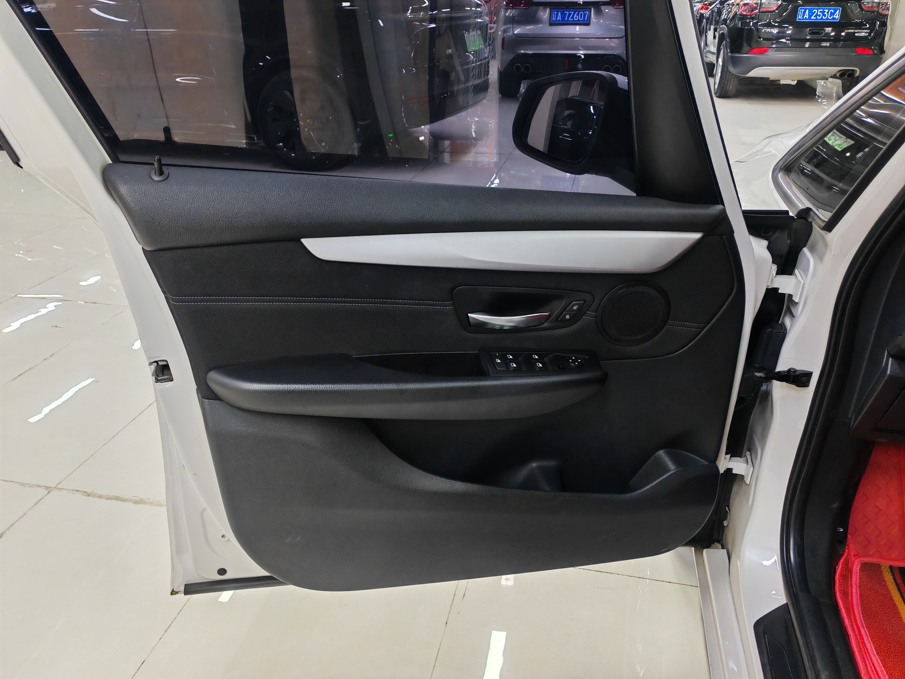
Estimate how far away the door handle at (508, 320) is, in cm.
98.8
